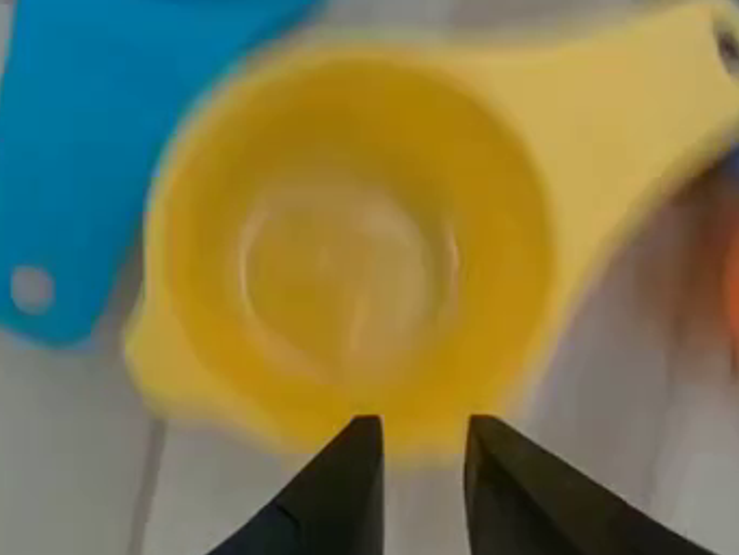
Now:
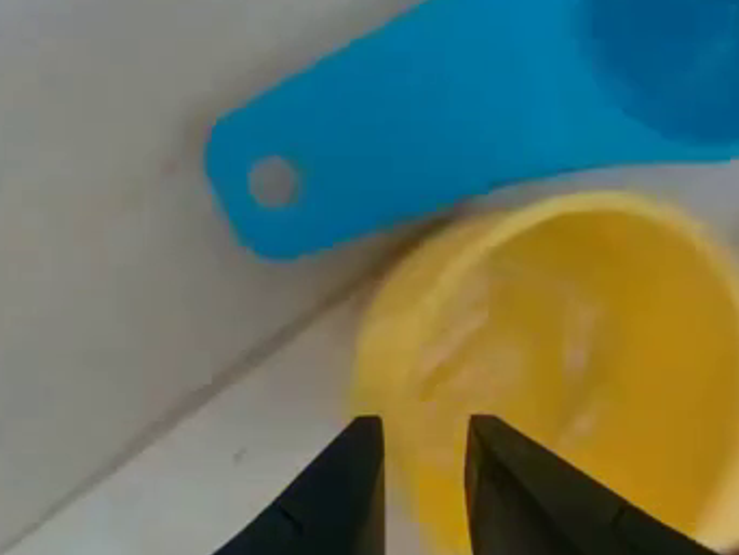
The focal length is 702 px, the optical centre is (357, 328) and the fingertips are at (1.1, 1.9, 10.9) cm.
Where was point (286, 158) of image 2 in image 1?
[29, 264]
